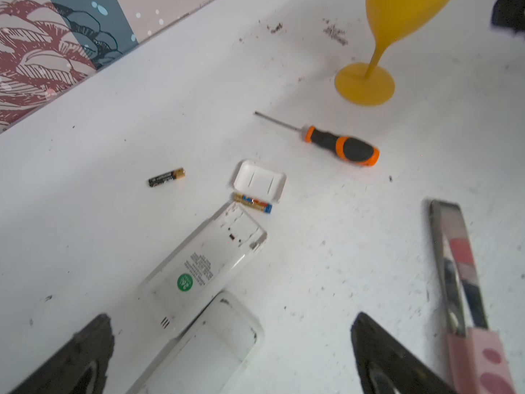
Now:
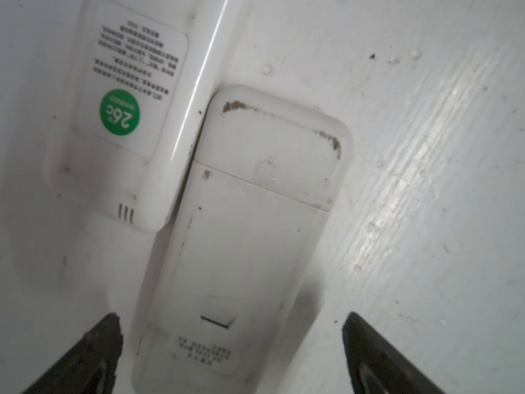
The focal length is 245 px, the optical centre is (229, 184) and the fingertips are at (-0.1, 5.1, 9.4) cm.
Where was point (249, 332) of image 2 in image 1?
out of view
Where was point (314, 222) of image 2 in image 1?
[237, 368]
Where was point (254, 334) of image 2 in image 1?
out of view
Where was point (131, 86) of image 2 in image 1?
[193, 275]
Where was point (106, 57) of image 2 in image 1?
[190, 262]
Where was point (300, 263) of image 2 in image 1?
[224, 387]
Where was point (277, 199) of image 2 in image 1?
[225, 349]
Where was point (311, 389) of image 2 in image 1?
out of view
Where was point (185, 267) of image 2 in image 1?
[176, 361]
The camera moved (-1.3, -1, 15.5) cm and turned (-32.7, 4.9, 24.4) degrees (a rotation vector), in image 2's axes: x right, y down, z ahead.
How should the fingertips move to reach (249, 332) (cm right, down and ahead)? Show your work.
In image 1: out of view, so can't triangulate
Depth ≈ 10.0 cm
Right of the camera ≈ 0.8 cm
Down from the camera ≈ 5.7 cm
From the fingertips = (right, down, depth) − fingertips = (0.8, 5.7, 10.0) − (-0.1, 5.1, 9.4) = (0.9, 0.6, 0.6) cm
Between the fingers? yes
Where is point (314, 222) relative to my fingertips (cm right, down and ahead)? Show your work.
In image 1: (237, 368)
Lens distortion: small, but non-square pixels can throw off triangulation
Depth ≈ 9.0 cm
Right of the camera = (x − centre x) × depth ÷ focal length = (314 − 229) × 9.0 ÷ 245 = 3.1 cm
Down from the camera = (y − centre y) × depth ÷ focal length = (222 − 184) × 9.0 ÷ 245 = 1.4 cm
From the fingertips = (right, down, depth) − fingertips = (3.1, 1.4, 9.0) − (-0.1, 5.1, 9.4) = (3.2, -3.7, -0.4) cm
Between the fingers? no
